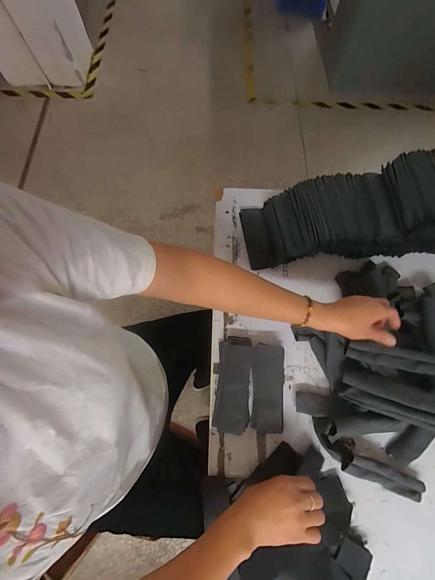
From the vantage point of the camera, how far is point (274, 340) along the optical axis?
1.715 feet

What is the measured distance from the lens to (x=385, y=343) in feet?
1.366

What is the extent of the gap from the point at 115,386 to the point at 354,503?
45.6 cm

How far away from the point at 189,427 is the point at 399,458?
0.904 m

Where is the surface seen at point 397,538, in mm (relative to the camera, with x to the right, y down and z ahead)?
(300, 411, 409)

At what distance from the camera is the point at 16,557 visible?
8.12 inches

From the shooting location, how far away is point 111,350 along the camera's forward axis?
29.1cm

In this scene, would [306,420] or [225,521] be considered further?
[306,420]

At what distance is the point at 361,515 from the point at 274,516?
0.648 ft

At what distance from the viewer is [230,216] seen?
0.619 m

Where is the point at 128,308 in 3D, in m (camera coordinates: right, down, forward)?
(-0.445, 0.093, 1.329)

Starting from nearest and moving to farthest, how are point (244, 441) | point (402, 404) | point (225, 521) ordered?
1. point (225, 521)
2. point (402, 404)
3. point (244, 441)

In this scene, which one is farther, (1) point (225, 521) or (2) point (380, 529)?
(2) point (380, 529)

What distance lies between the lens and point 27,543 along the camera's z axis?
21.2cm

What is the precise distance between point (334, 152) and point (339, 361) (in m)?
2.159

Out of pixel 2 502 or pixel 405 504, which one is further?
pixel 405 504

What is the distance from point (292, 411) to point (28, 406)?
0.416m

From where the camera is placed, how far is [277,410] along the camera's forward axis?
0.464m

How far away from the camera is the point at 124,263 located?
0.275 metres

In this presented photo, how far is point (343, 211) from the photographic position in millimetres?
506

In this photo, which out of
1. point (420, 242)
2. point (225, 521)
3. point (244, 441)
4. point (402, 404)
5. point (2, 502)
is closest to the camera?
point (2, 502)

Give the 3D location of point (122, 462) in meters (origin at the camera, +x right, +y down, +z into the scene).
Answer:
(-0.128, 0.233, 0.352)
